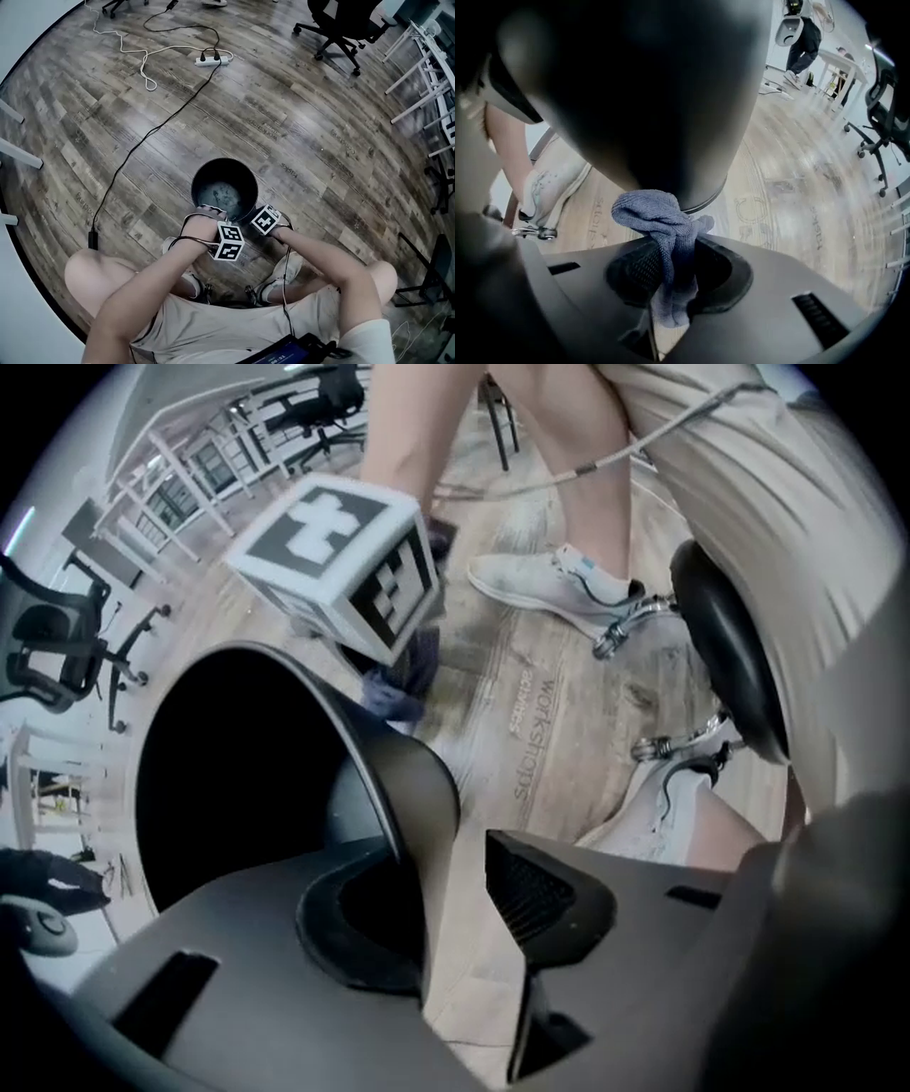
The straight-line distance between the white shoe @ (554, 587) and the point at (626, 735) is 26.9 cm.
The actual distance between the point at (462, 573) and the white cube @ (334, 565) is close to 40.6 cm.
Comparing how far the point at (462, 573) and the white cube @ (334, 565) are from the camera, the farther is the point at (462, 573).
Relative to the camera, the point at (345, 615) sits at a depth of 7.3 cm.
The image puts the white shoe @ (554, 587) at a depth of 29.1 cm.
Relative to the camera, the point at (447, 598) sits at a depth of 36.7 cm.
